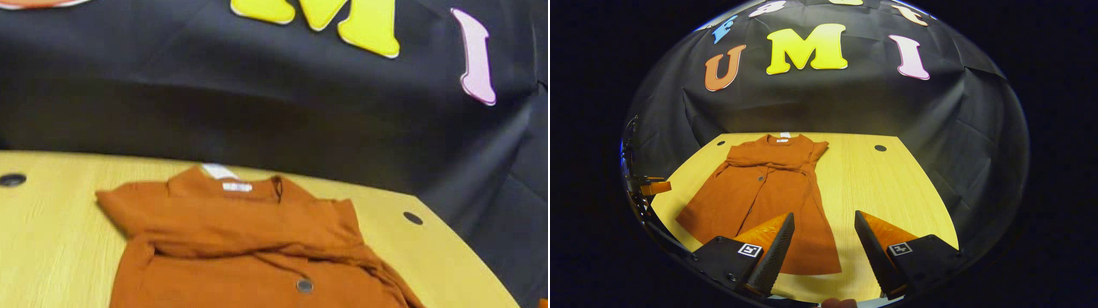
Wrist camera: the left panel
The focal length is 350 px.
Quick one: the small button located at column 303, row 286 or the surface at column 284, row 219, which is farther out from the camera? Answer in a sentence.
Comparing the surface at column 284, row 219 with the small button located at column 303, row 286, the object at greater depth is the surface at column 284, row 219.
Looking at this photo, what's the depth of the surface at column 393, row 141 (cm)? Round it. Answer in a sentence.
Seen from the camera, the surface at column 393, row 141 lies at a depth of 77 centimeters.
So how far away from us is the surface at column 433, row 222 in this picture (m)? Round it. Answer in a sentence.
Looking through the camera, the surface at column 433, row 222 is about 0.78 meters away.
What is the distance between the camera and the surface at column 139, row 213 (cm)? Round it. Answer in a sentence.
The distance from the camera to the surface at column 139, row 213 is 40 centimeters.
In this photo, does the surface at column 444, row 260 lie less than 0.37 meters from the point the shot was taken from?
no
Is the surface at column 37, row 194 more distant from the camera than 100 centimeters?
no
